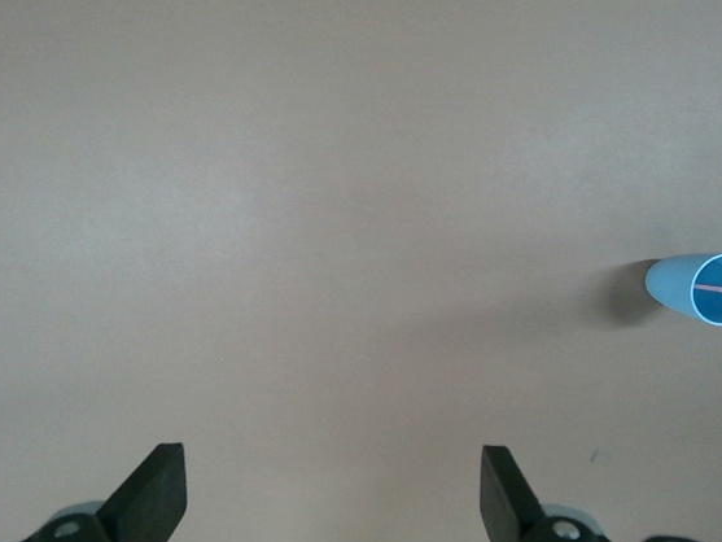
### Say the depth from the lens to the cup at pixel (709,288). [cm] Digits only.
57

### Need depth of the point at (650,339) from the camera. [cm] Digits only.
63

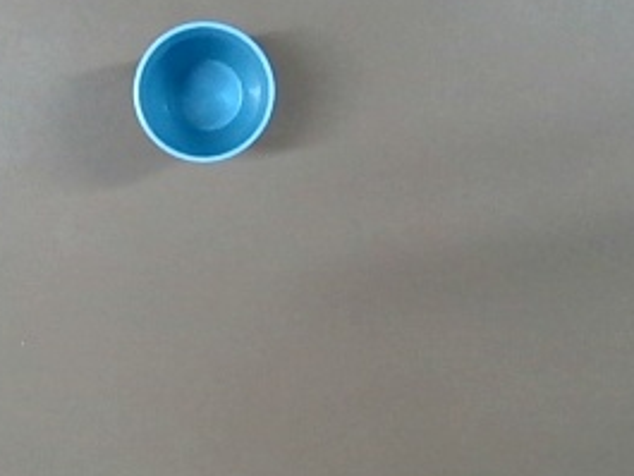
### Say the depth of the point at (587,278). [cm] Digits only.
66

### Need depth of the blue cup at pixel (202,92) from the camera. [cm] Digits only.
58

